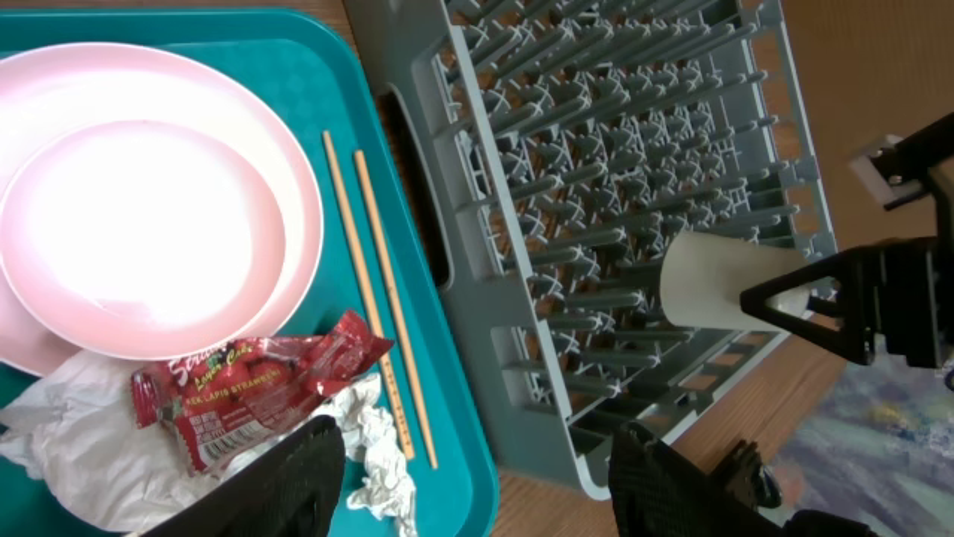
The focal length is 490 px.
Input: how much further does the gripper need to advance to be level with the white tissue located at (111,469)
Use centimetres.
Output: 8.6
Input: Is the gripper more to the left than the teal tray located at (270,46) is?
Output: No
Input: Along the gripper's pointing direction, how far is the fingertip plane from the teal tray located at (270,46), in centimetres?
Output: 28.5
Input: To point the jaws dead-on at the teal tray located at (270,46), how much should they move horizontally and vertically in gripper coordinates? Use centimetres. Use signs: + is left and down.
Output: (+14.0, -6.4)
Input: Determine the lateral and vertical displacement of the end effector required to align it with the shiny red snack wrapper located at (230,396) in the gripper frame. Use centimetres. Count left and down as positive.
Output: (+13.2, +10.1)
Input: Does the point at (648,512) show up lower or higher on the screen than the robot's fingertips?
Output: Lower
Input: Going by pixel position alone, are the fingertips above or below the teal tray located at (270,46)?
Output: Below
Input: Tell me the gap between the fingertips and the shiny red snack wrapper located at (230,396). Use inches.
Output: 8.3
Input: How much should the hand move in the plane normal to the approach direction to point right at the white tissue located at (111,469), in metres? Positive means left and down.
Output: (+0.168, +0.107)
